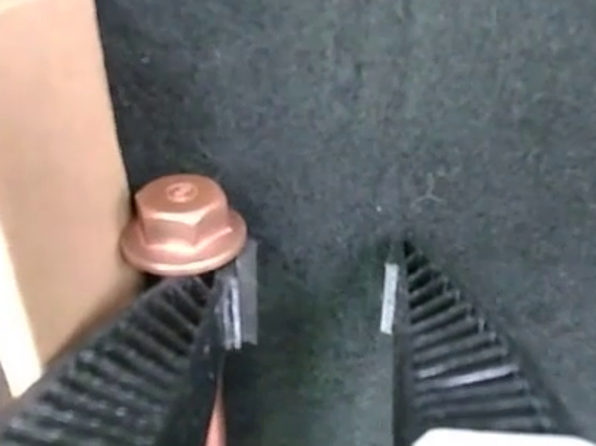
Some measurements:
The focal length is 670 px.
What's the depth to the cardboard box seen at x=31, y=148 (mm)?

104

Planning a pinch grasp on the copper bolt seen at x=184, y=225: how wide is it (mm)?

21

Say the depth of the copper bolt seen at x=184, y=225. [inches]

5

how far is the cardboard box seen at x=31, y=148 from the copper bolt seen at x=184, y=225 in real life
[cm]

3

